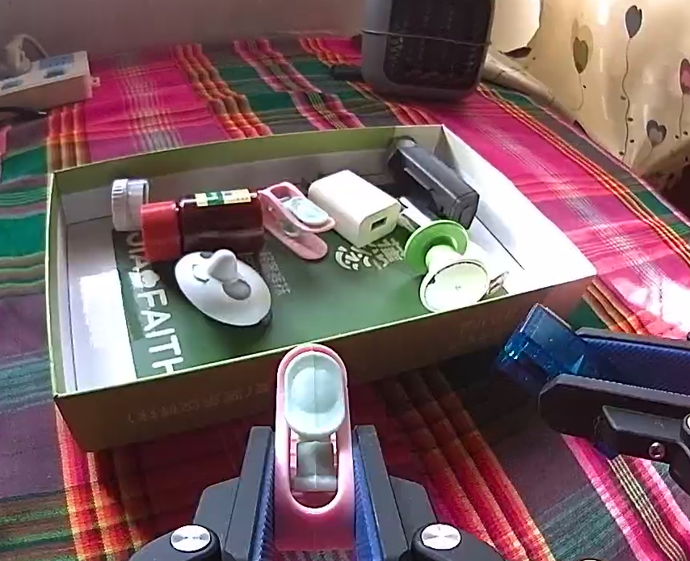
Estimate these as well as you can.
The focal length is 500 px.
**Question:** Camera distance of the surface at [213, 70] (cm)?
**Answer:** I'd say 43.2 centimetres.

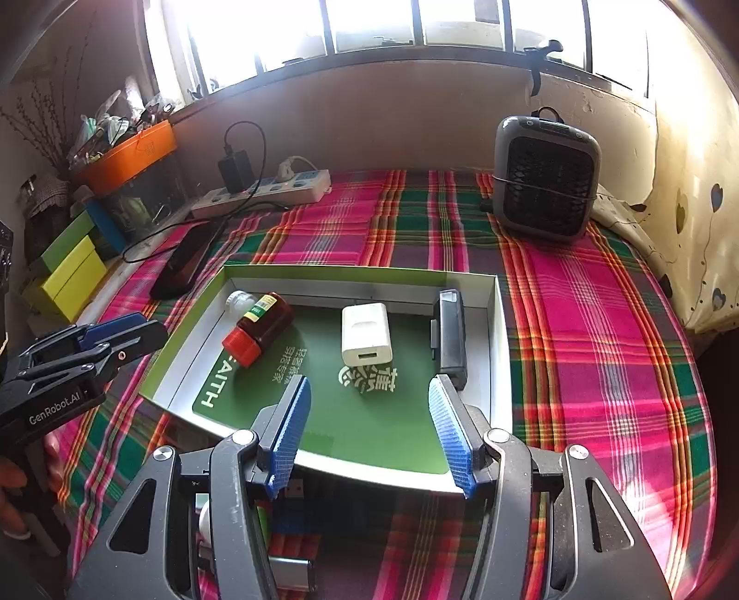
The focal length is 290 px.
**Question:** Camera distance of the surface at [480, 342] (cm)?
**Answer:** I'd say 19.3 centimetres.

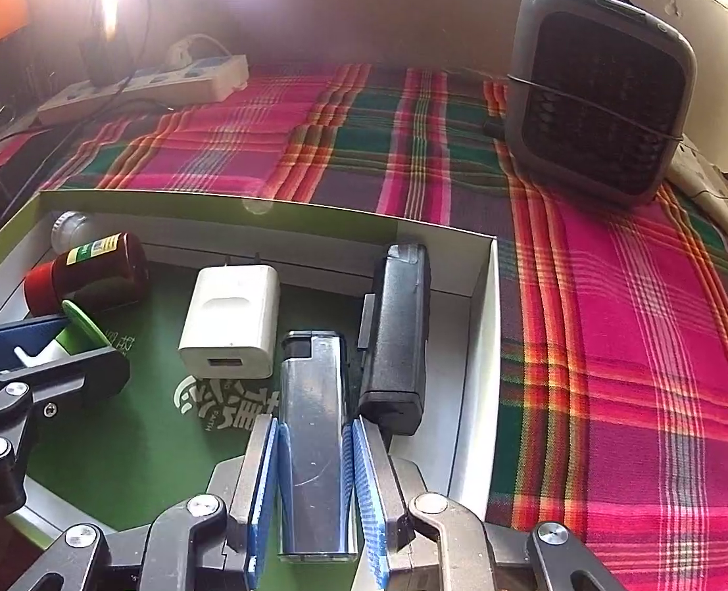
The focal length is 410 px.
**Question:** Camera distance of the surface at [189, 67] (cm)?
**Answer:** I'd say 32.9 centimetres.

